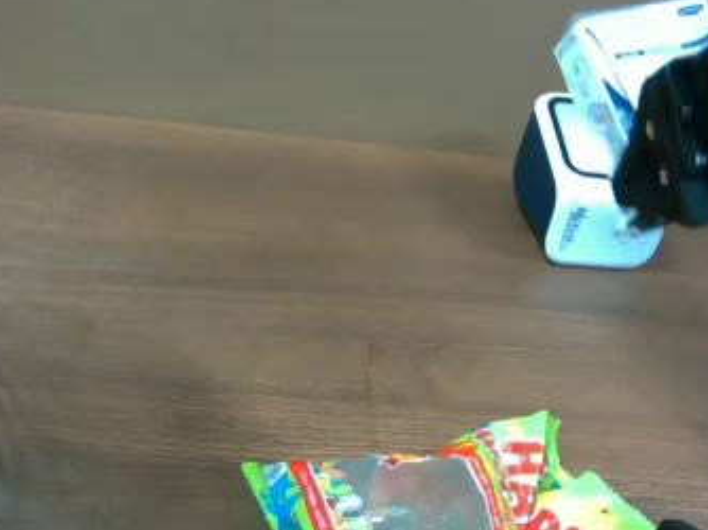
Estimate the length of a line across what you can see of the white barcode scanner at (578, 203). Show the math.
Real size ≈ 12.9 cm
Opposite edges: (527, 126), (621, 267)
Apparent size = sqrt((621 - 527)^2 + (267 - 126)^2) = 169 px
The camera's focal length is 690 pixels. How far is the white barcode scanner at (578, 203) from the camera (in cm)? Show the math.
Distance from the camera = focal length * real size / apparent size = 690 * 12.9 / 169 = 52.7 cm
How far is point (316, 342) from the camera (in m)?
0.413
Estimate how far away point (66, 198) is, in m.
0.501
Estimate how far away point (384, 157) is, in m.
0.609
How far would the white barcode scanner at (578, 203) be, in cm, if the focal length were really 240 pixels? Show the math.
Distance from the camera = focal length * real size / apparent size = 240 * 12.9 / 169 = 18.3 cm
